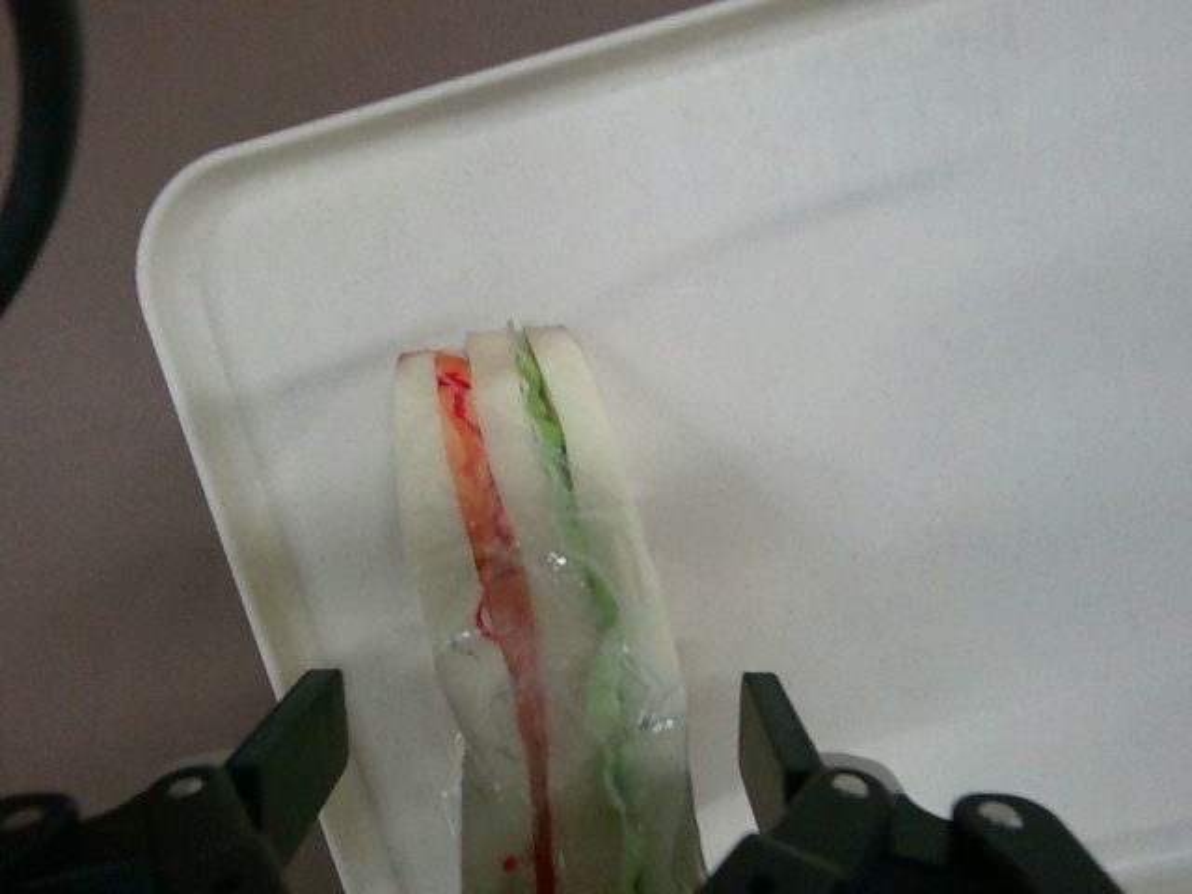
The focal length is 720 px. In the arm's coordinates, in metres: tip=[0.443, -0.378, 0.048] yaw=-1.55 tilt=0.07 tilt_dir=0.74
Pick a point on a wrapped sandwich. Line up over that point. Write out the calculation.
Wrapped sandwich: pixel (531, 596)
Spot straight below the gripper: (547, 688)
Error right in the picture: about -0.001 m
Error up in the picture: about 0.025 m
Picture right, in the arm's axes = (cos(yaw), sin(yaw)) = (cos(-1.55), sin(-1.55)) = (0.021, -1.000)
Picture up, in the arm's axes = (-sin(yaw), cos(yaw)) = (1.000, 0.021)
Move = error right * picture right + error up * picture up = -0.001 * (0.021, -1.000) + 0.025 * (1.000, 0.021) = (0.025, 0.002) m
New position = tip + move = (0.443, -0.378) + (0.025, 0.002) = (0.468, -0.376) m
Distance to move = sqrt(0.025^2 + 0.002^2) = 0.025 m
Lined up before moving (within 0.02 m)? 0.025 >= 0.02, so no
